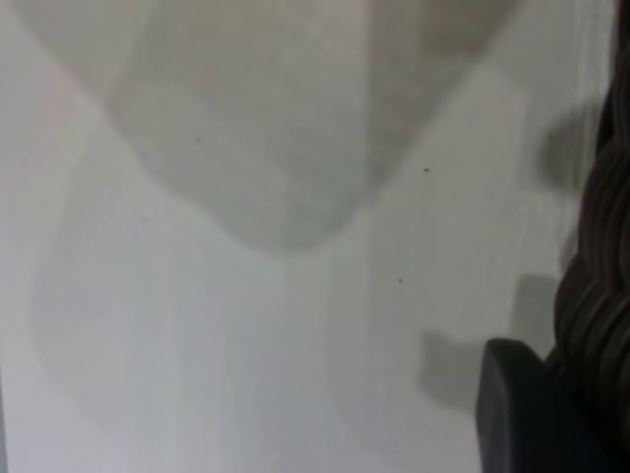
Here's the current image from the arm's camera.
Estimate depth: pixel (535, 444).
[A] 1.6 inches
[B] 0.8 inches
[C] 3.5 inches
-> [C]
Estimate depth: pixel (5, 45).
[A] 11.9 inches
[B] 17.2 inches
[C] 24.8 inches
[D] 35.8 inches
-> [A]
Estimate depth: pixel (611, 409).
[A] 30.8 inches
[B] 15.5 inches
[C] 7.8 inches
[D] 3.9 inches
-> [D]
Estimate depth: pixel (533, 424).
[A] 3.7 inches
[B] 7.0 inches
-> [A]
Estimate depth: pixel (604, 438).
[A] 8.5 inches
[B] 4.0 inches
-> [B]
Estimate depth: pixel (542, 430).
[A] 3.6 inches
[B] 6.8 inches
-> [A]
